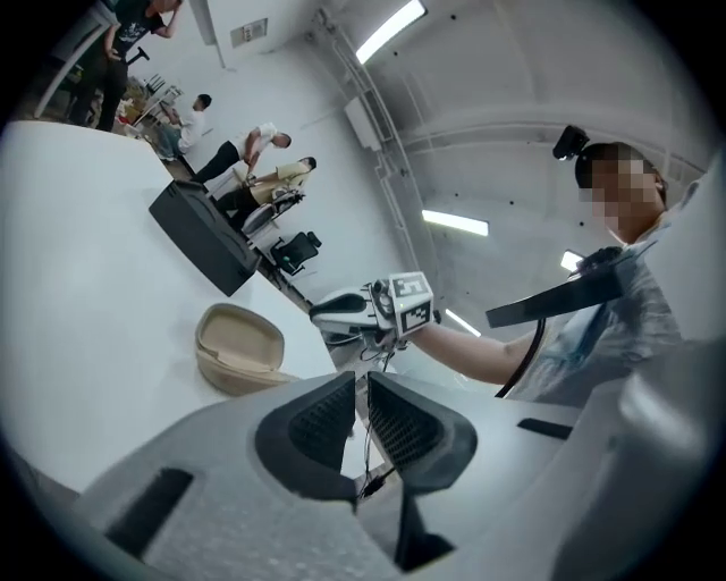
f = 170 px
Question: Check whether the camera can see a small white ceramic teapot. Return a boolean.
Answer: false

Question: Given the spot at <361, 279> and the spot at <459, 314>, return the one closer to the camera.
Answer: the spot at <361, 279>

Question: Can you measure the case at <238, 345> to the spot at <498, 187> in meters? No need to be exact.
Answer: 3.1 metres

